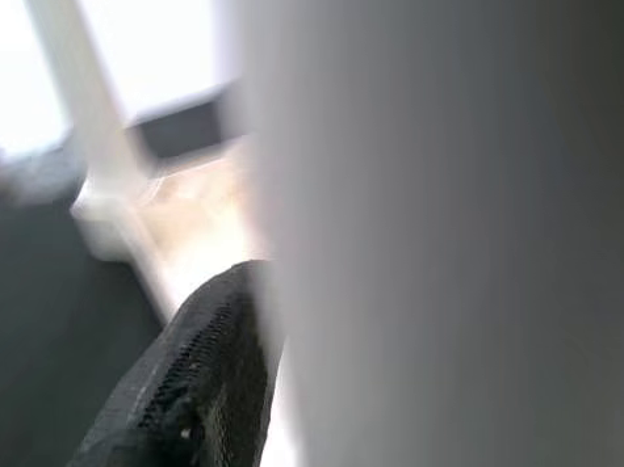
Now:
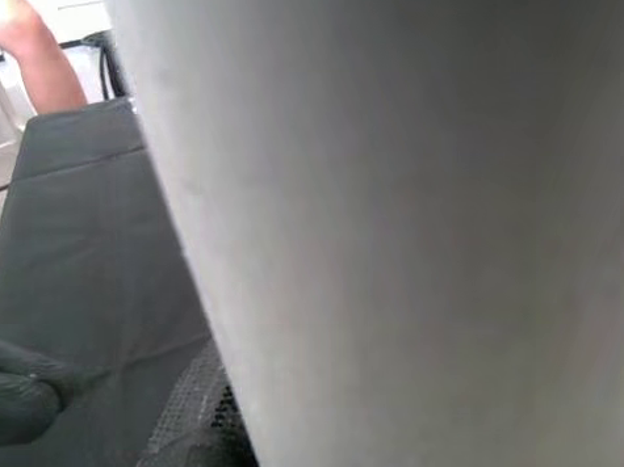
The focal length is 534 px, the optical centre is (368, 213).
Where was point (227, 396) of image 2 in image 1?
on the gripper
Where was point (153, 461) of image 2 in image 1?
on the gripper
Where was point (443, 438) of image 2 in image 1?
out of view
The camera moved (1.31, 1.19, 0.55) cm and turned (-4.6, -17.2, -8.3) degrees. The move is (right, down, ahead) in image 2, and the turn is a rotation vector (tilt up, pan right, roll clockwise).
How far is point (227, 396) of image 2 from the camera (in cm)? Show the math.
In image 1: it moves with the camera, so can't triangulate
Depth by eye ≈ 6.5 cm
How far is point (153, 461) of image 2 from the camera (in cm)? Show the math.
In image 1: it moves with the camera, so can't triangulate
Depth by eye ≈ 5.9 cm
